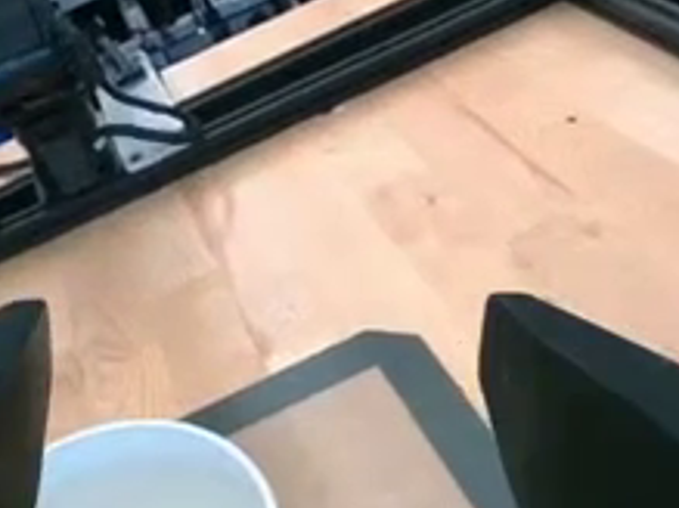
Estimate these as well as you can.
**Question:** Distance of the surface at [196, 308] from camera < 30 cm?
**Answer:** nope

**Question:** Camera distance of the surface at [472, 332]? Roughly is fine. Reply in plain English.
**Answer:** The camera is 50 cm from the surface at [472, 332].

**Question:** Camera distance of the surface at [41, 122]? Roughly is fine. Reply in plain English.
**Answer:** Estimated at 65 cm.

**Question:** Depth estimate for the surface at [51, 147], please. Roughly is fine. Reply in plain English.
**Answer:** Its depth is about 66 cm.

